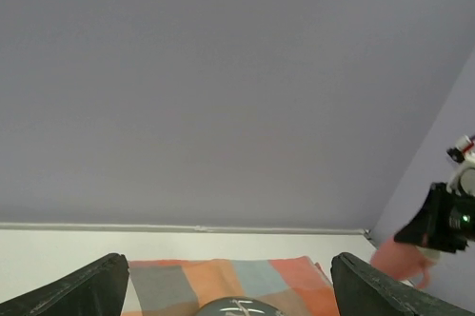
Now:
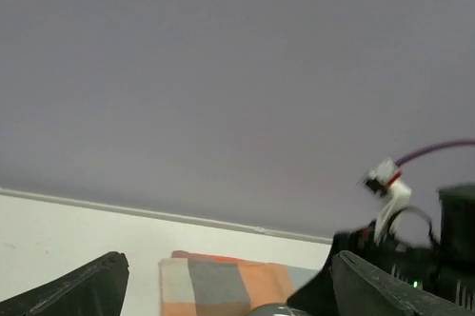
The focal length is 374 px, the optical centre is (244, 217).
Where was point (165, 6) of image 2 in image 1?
[69, 11]
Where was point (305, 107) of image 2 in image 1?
[228, 102]
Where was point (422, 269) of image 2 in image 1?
moved
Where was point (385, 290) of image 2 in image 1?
on the gripper
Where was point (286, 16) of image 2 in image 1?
[196, 15]
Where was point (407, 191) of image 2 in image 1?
moved
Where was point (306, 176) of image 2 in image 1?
[239, 170]
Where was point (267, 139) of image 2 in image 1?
[196, 138]
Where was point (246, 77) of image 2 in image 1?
[165, 78]
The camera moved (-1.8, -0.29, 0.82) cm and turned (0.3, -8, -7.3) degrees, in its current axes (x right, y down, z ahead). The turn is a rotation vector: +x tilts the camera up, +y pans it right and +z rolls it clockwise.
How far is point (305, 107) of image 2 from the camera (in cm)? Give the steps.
Match in image 1: (228, 102)
Lens distortion: small
Corrected for the turn = (228, 102) rotated by (-0.3, 8, 7.3) degrees = (295, 106)
Disparity in x = 295 - 305 = -10 px
Pixels from centre = 295 - 244 = 51 px
Depth = (focal length · move right - pixels from centre · move ahead) / disparity = (374 · (-1.8) - 51 · 0.82) / (-10) = (-673.2 - 41.82) / (-10) = -715.02 / (-10) = 71.5 cm
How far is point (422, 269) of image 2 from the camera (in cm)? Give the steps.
Match in image 1: it moved, so can't triangulate
Estimated depth ≈ 33.8 cm
